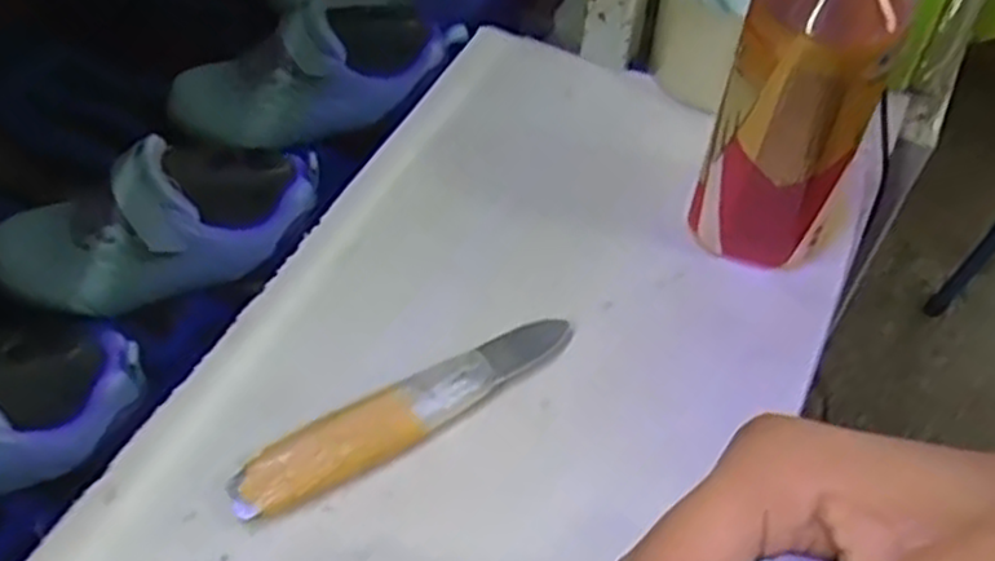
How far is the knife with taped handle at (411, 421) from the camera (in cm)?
40.6
